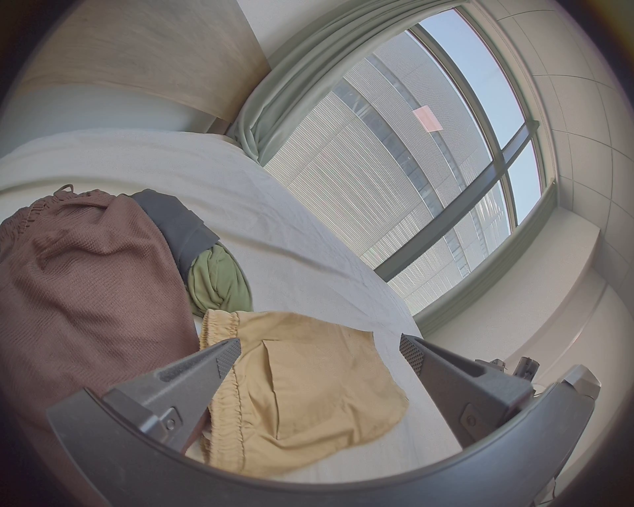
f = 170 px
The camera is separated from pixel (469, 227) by 51.0 in.
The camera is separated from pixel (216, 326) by 5.6 in.
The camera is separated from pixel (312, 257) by 23.0 in.
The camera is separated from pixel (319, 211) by 49.1 in.
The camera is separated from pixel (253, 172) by 29.4 in.
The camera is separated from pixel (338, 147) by 40.3 in.
